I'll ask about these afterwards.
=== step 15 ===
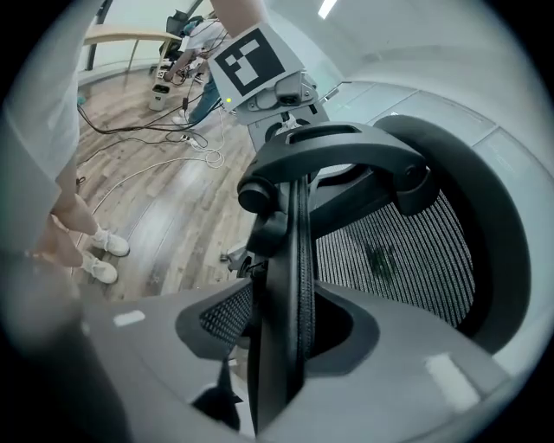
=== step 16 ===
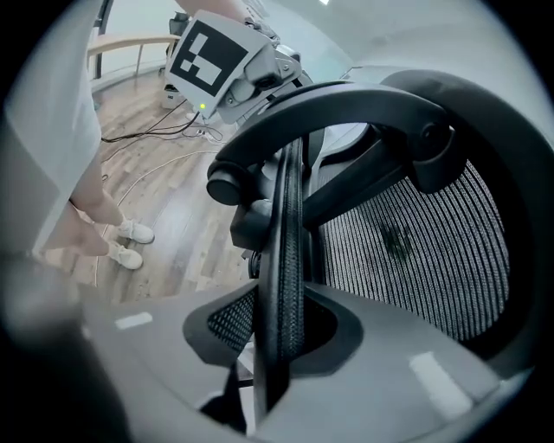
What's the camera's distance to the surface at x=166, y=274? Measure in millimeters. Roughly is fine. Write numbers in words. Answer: Five hundred eighty-seven millimetres.
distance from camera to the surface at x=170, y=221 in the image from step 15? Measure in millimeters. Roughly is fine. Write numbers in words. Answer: Seven hundred twenty-seven millimetres.
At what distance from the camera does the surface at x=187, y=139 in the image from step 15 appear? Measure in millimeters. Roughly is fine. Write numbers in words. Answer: One thousand sixteen millimetres.
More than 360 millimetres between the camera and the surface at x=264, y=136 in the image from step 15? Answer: No.
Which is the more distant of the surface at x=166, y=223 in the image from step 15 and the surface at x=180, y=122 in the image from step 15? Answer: The surface at x=180, y=122 in the image from step 15.
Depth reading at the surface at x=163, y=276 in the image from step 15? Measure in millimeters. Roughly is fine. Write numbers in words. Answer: Five hundred sixty-eight millimetres.
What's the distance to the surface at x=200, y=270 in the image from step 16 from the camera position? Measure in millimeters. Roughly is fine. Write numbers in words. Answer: Seven hundred thirty millimetres.
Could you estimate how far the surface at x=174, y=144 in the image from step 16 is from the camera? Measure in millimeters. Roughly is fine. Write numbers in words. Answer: Eight hundred eighty-seven millimetres.
